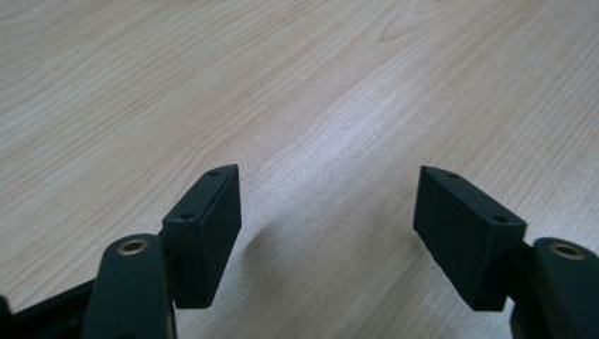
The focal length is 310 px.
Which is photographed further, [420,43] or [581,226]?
[420,43]

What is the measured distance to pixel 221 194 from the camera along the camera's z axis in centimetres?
8.0

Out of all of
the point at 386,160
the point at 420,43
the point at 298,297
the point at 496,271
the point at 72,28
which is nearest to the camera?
the point at 496,271

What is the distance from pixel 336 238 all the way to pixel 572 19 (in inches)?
6.70

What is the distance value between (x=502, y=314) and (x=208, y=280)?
8.7 centimetres

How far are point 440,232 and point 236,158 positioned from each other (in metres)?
0.08

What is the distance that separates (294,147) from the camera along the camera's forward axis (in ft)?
0.43

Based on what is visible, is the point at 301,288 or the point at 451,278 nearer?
the point at 451,278

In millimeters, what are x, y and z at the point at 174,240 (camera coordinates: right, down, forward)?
(-28, 16, 67)

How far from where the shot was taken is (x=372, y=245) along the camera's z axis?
10.9cm

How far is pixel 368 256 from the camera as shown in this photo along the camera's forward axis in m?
0.11

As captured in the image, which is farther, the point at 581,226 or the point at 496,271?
the point at 581,226

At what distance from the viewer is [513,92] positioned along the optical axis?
5.42 inches

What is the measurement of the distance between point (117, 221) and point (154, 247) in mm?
70

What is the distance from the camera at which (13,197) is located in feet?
0.42

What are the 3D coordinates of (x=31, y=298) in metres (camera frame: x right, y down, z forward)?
(-0.095, 0.046, 0.108)

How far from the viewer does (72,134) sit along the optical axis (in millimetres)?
144

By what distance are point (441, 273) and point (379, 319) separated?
1.04 inches

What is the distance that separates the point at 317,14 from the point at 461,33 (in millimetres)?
78

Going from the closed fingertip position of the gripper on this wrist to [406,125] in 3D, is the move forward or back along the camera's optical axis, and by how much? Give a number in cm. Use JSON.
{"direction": "forward", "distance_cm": 2.0}

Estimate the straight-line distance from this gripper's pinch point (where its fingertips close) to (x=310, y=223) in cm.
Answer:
1.4

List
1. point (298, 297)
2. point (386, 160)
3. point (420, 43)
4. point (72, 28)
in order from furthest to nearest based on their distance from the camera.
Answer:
point (72, 28), point (420, 43), point (386, 160), point (298, 297)

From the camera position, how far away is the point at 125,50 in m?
0.17

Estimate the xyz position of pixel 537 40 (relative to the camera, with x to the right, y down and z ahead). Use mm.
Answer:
(119, -65, 152)

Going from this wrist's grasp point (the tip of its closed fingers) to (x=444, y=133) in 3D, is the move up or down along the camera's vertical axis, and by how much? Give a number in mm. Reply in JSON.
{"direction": "up", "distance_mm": 23}

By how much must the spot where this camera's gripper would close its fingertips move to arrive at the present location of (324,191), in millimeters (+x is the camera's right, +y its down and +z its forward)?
(0, 1, 7)

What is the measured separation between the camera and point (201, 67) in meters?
0.16
